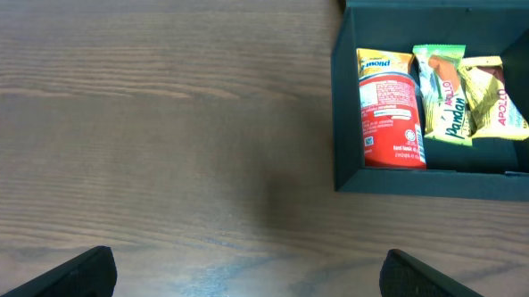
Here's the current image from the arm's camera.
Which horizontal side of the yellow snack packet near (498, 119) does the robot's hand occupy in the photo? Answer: Left.
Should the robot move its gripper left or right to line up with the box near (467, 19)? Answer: Right.
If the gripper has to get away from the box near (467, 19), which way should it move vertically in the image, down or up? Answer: Down.
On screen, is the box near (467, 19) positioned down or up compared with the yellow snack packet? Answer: Up.
